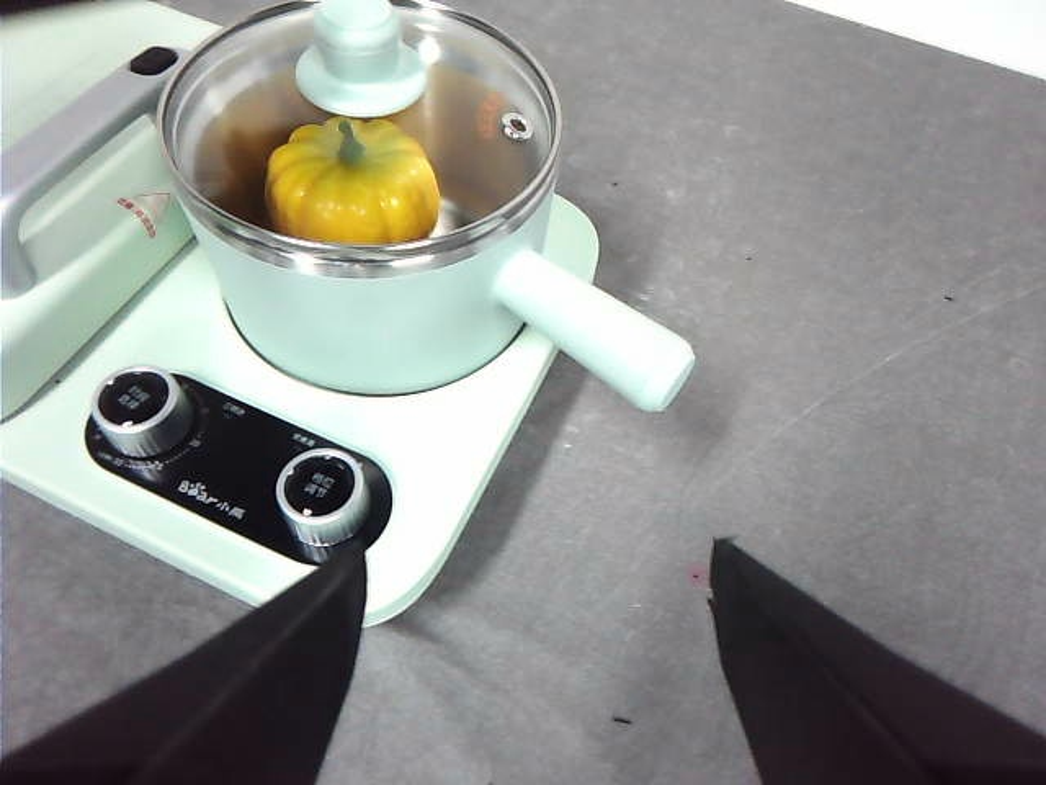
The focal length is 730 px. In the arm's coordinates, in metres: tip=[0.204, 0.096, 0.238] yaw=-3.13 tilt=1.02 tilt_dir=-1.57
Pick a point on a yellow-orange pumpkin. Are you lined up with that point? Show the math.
Yellow-orange pumpkin: at (352, 182)
Where the gripper would land if lowered straight down: below the picture
Offset right in the picture ≈ -0.081 m
Offset up in the picture ≈ 0.223 m
Picture right, in the arm's axes = (cos(yaw), sin(yaw)) = (cos(-3.13), sin(-3.13)) = (-1.000, -0.012)
Picture up, in the arm's axes = (-sin(yaw), cos(yaw)) = (0.012, -1.000)
Move = offset right · picture right + offset up · picture up = -0.081 · (-1.000, -0.012) + 0.223 · (0.012, -1.000) = (0.084, -0.222) m
New position = tip + move = (0.204, 0.096) + (0.084, -0.222) = (0.288, -0.126) m
Length of the move = √(0.084² + (-0.222)²) = 0.237 m
Lined up (within 0.02 m)? 0.237 ≥ 0.02, so no
